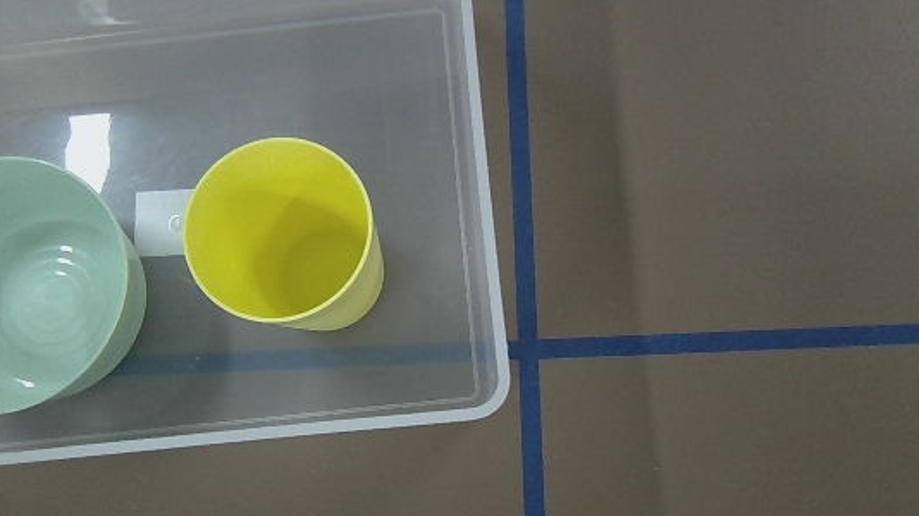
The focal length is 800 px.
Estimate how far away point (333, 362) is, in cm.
39.7
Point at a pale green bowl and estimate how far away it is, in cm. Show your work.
Location: (26, 305)
Endpoints: (47, 162), (47, 401)
Span in the image = 401 - 162 = 239 px
Real span ≈ 11.4 cm
Distance = focal length · real span / span in the image = 800 · 11.4 / 239 = 38.2 cm
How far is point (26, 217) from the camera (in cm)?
40.2
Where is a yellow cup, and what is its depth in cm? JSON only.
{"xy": [284, 238], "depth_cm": 39.4}
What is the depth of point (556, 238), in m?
0.402
